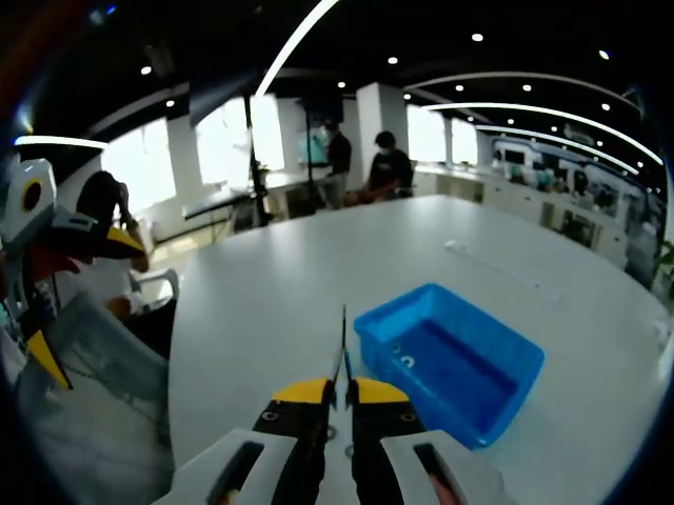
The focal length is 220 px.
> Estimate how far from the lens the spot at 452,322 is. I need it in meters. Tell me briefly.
The spot at 452,322 appears at a camera distance of 0.240 meters.
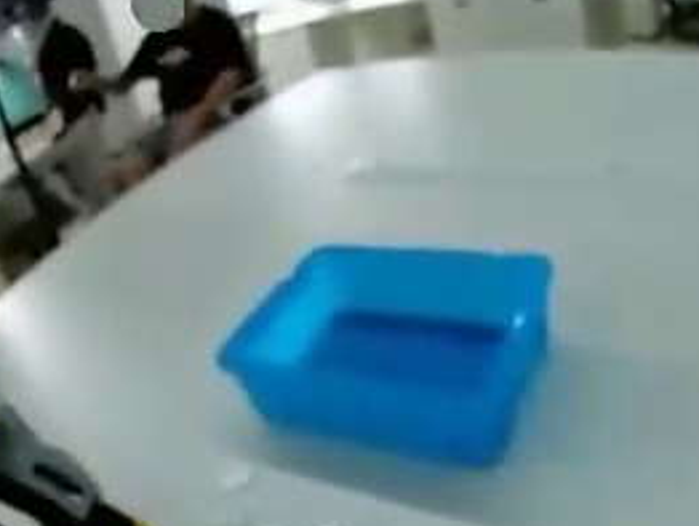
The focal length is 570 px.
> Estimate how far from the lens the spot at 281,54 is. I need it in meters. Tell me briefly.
The spot at 281,54 appears at a camera distance of 3.267 meters.
